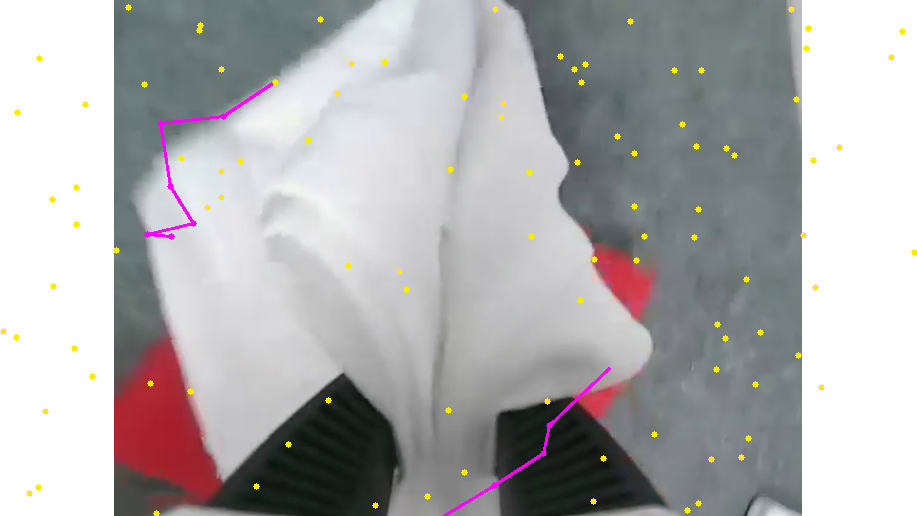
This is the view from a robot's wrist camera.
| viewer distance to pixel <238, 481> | 8.3 cm |
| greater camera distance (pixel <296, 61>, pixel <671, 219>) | Pixel <671, 219> |
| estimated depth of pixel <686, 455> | 25.5 cm |
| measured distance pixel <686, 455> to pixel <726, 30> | 19.7 cm |
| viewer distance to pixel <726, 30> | 25.2 cm |
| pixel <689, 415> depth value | 25.4 cm |
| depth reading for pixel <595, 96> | 23.5 cm |
